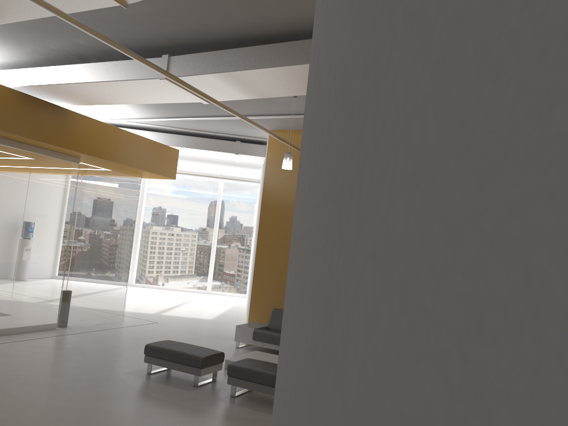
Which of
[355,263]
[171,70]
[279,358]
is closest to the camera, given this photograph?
[355,263]

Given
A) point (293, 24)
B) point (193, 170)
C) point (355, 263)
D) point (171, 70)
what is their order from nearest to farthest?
point (355, 263)
point (293, 24)
point (171, 70)
point (193, 170)

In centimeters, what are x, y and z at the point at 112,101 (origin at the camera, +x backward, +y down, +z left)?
(-799, -181, 279)

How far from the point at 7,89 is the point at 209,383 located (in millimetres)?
5420

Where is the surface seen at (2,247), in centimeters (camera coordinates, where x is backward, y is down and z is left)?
(-822, 57, 470)

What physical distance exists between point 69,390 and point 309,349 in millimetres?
5437

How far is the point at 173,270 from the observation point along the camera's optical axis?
1831 cm

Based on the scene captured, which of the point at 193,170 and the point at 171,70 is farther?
the point at 193,170

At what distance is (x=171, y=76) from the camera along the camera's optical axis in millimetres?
5646

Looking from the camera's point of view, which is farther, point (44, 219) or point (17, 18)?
point (44, 219)

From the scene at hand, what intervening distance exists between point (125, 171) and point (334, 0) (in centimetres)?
949

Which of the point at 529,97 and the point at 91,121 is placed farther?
the point at 91,121

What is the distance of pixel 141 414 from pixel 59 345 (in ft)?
11.3

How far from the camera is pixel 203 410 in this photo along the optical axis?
5691 millimetres

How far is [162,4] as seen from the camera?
546 cm

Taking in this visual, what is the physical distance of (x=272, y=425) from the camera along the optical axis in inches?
95.2

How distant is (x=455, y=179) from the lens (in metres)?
0.55

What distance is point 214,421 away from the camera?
5394mm

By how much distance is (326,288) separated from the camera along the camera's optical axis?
1304 mm

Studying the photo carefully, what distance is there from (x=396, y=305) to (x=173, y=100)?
23.8ft

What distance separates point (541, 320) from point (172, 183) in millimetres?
18722

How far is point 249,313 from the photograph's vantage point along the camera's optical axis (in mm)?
10447

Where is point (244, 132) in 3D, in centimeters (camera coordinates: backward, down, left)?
(-1119, -184, 89)
